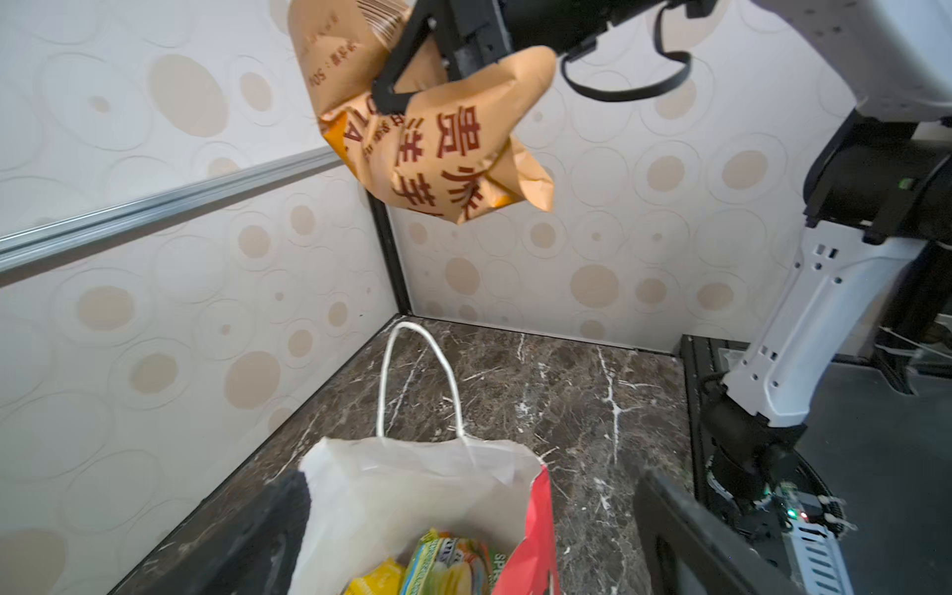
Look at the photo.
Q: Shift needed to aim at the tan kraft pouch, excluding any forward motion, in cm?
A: left: 1.6 / up: 6.6
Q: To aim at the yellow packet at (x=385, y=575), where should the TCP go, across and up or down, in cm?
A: left: 8.5 / down: 29.6
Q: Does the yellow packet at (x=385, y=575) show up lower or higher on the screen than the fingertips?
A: lower
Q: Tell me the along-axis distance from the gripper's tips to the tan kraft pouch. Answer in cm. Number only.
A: 15.6
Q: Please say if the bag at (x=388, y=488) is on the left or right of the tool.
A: left
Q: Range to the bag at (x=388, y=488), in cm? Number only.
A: 34.0
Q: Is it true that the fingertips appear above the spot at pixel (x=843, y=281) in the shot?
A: no
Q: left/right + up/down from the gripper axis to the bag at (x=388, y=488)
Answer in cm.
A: left: 8.3 / down: 22.7
